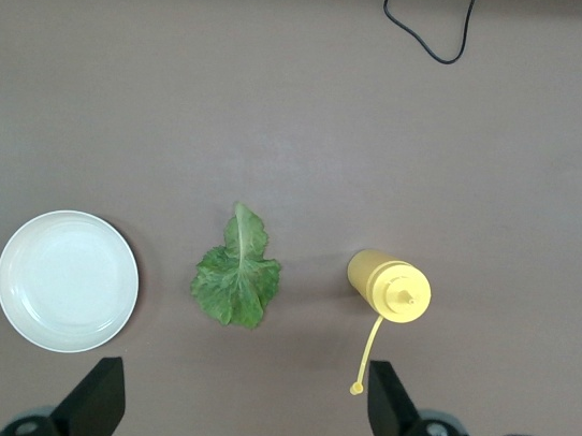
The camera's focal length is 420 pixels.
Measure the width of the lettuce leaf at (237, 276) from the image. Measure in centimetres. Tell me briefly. roughly 11.2 centimeters
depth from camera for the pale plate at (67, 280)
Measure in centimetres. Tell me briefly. Close to 59.2 centimeters.
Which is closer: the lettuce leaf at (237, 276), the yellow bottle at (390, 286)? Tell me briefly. The yellow bottle, I think.
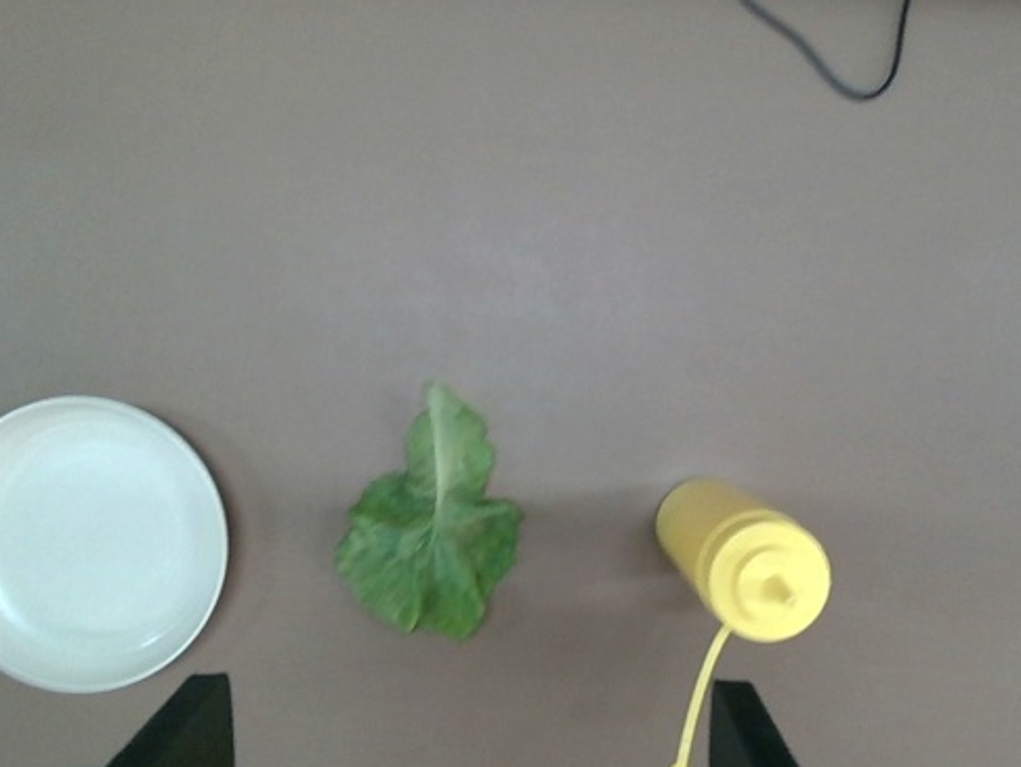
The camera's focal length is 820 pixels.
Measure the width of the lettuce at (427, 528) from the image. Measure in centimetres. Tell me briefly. roughly 11.1 centimeters
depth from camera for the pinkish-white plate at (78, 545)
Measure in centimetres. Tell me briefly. Close to 56.1 centimeters.
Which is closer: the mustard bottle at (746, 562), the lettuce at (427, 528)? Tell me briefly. The mustard bottle, I think.
